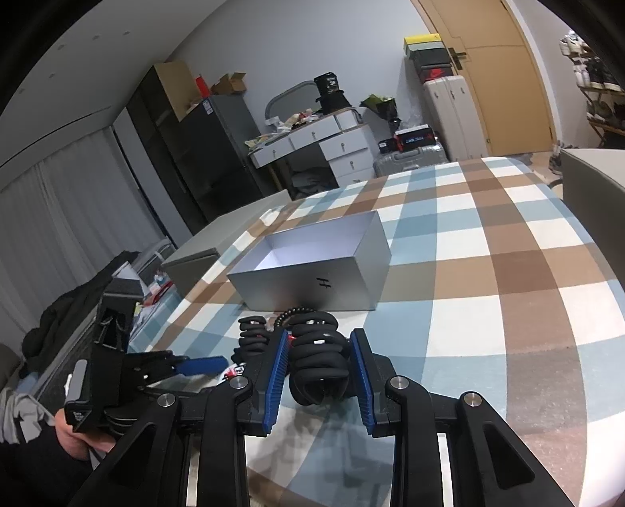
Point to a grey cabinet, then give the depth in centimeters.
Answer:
[217,249], 56.7 centimeters

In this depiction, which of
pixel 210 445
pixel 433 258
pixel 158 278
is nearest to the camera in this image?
pixel 210 445

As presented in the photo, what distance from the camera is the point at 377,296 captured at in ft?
0.78

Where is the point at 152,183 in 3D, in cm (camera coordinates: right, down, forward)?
(-203.0, -92.9, 257.4)

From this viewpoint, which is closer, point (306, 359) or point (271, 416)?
point (271, 416)

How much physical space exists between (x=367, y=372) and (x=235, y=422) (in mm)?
46

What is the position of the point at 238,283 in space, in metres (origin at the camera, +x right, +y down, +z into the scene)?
(-0.094, 0.037, 0.303)

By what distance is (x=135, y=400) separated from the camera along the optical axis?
12.4cm

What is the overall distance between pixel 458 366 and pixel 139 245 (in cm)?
350.5

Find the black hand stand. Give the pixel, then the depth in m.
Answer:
[317,361], 0.100 m

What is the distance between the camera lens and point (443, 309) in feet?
0.62

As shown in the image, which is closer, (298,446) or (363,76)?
(298,446)

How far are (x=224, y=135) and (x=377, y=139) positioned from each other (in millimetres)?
1312

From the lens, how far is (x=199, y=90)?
211.0 cm

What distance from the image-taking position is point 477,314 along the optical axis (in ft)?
0.55

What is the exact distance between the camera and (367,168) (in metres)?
1.71

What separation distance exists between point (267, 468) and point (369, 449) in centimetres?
7.6

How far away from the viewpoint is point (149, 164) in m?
2.43

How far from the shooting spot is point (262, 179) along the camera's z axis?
2.13 metres
